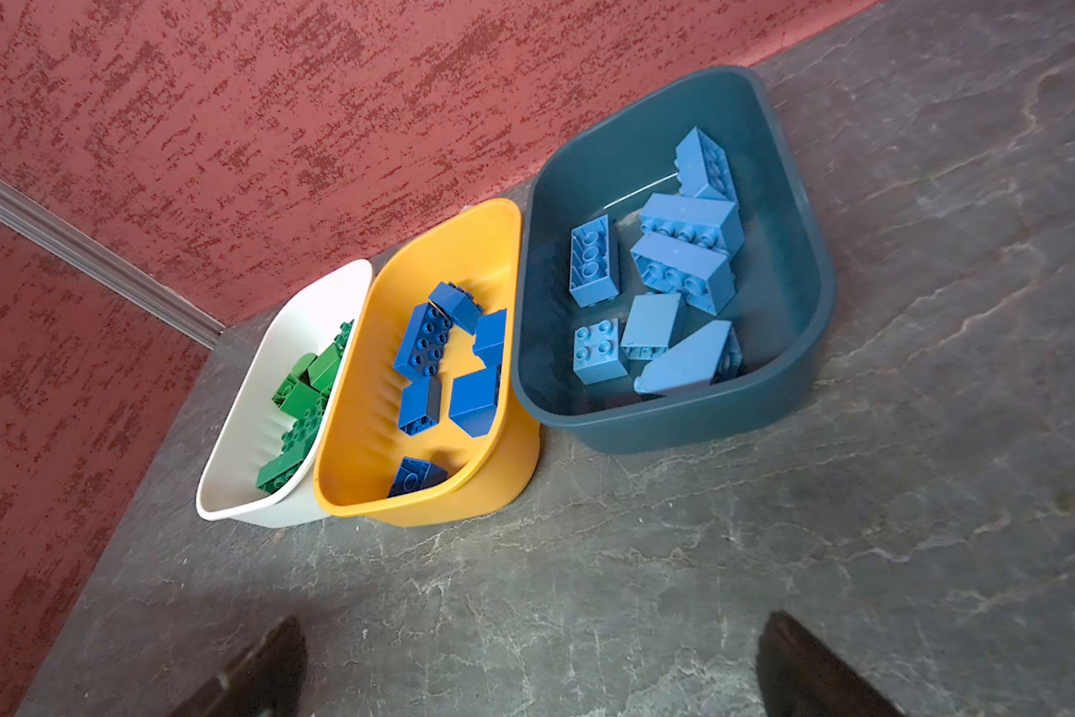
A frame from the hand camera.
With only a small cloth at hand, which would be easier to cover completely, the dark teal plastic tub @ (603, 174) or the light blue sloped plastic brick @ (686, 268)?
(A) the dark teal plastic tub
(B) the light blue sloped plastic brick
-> B
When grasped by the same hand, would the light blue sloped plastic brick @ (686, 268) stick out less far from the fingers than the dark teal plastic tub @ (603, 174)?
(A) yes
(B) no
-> A
